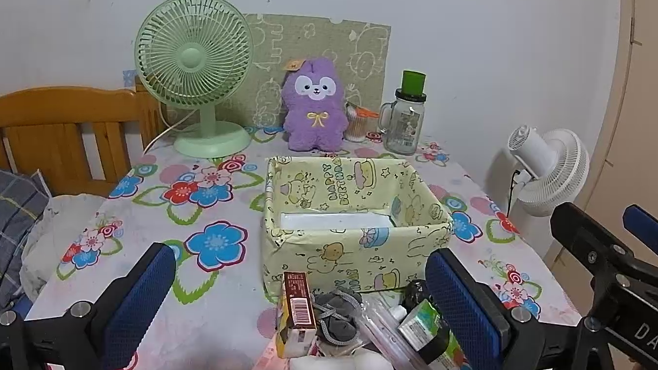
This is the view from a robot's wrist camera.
**Which way should I push the green desk fan to get it closer to the green lid: left or right, from the camera's view?
1) right
2) left**
1

**After swapping the positions of the green desk fan and the purple plush toy in an editor, which side of the green desk fan is the purple plush toy on, right or left?
1) right
2) left**
2

